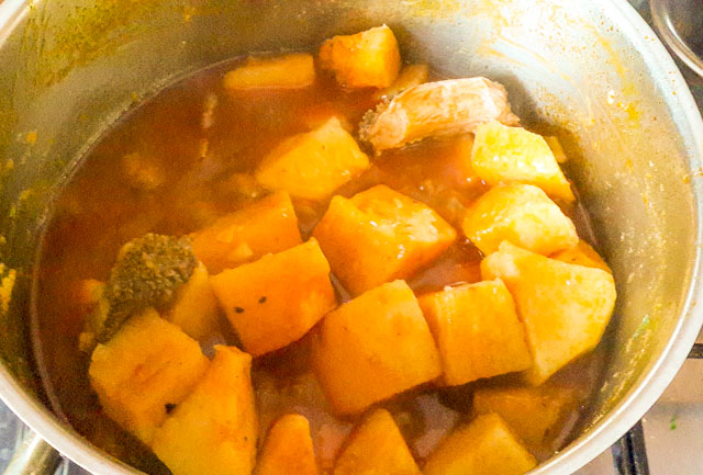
Input: The piece of meat @ column 436, row 112 length?
Output: Approximately 61 mm.
Input: Find the depth of the piece of meat @ column 436, row 112.
Output: The depth is 374 mm.
Input: Estimate the distance between the camera and the cubed yam piece @ column 554, row 305.
Output: 320 mm.
